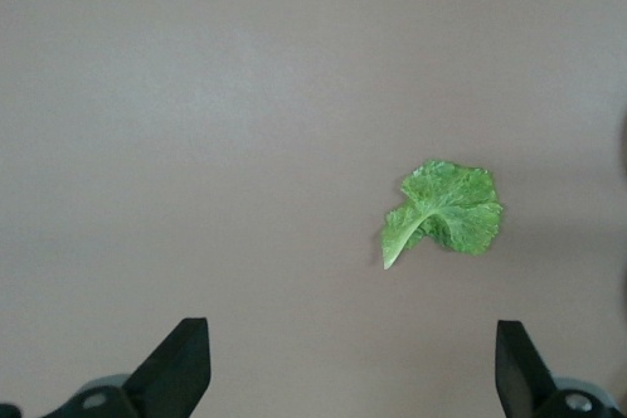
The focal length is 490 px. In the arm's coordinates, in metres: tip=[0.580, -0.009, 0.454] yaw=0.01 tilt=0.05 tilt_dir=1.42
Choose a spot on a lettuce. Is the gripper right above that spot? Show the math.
Lettuce: at (452, 208)
Going straight down, the gripper lands at: (373, 198)
Error right in the image ~ 0.098 m
Error up in the image ~ -0.012 m
Image right, in the arm's axes = (cos(yaw), sin(yaw)) = (cos(0.01), sin(0.01)) = (1.000, 0.010)
Image up, in the arm's axes = (-sin(yaw), cos(yaw)) = (-0.010, 1.000)
Move = error right * image right + error up * image up = 0.098 * (1.000, 0.010) + (-0.012) * (-0.010, 1.000) = (0.098, -0.011) m
Target = tip + move = (0.580, -0.009) + (0.098, -0.011) = (0.678, -0.020) m
Distance to move = sqrt(0.098**2 + (-0.011)**2) = 0.099 m
Lined up (within 0.02 m)? 0.099 >= 0.02, so no
